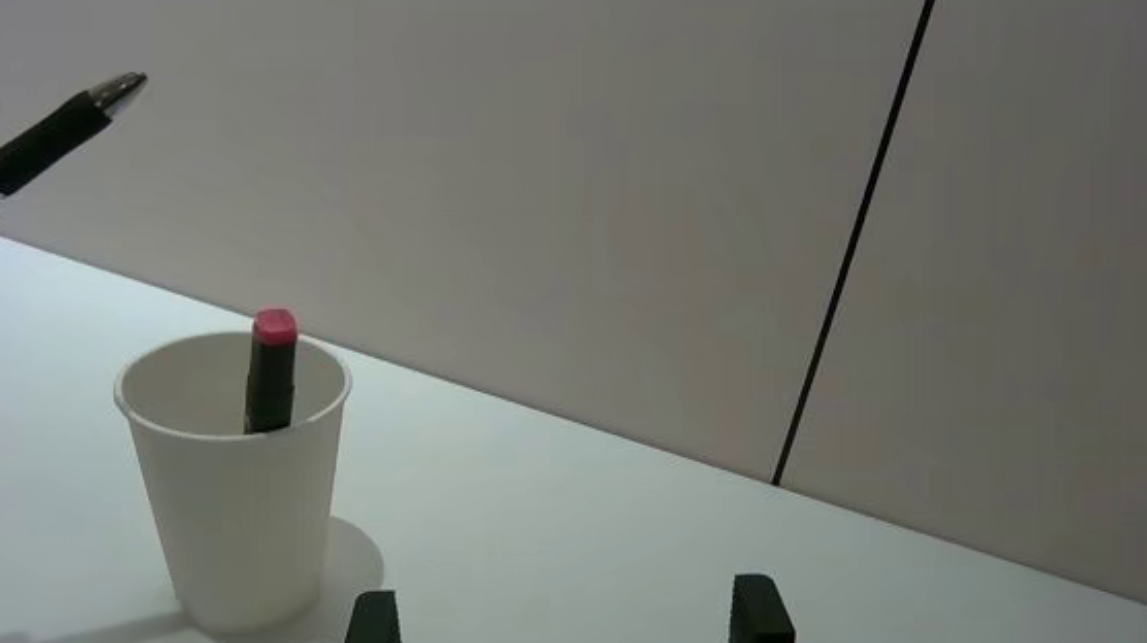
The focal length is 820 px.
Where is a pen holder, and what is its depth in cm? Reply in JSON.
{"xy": [232, 481], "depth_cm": 29.8}
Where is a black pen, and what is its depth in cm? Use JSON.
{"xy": [17, 151], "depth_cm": 24.0}
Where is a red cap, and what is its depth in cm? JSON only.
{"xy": [275, 324], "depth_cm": 27.0}
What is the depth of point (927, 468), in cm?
45.9
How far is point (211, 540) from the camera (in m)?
0.317
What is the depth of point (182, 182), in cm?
57.8
